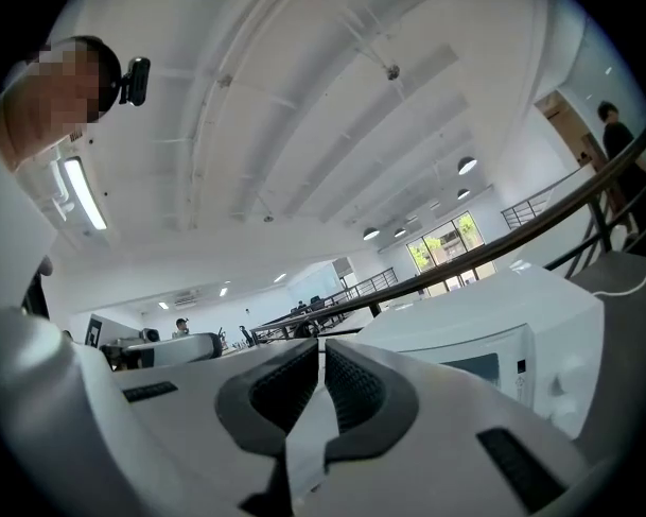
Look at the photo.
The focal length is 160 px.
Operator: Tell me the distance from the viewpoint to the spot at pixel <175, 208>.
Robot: 2.34 meters.
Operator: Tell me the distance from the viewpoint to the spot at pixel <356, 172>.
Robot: 4.12 meters.
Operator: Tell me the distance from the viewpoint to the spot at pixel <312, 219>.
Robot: 5.23 meters.
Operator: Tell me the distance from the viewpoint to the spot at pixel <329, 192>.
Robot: 4.57 meters.
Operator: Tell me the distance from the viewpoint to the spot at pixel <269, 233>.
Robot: 4.23 meters.
